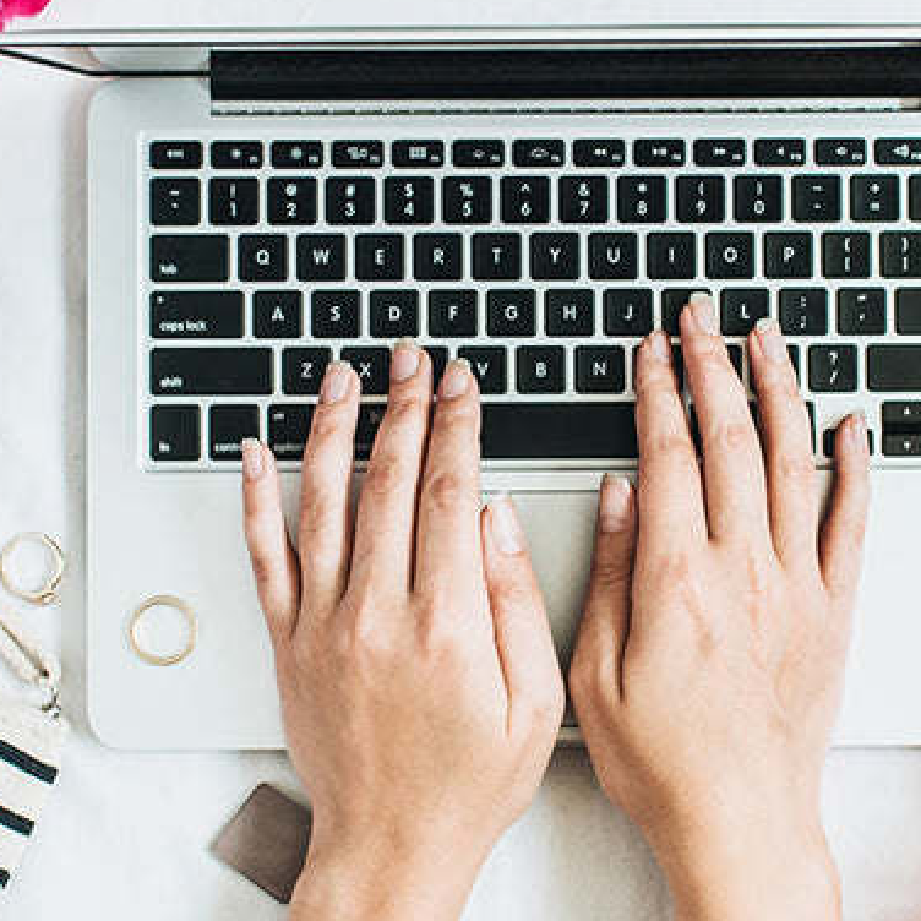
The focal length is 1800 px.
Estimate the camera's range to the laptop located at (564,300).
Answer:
59.8 cm.
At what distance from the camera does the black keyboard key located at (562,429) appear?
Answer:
59.9 cm.
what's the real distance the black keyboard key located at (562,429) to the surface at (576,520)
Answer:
3.1 cm.
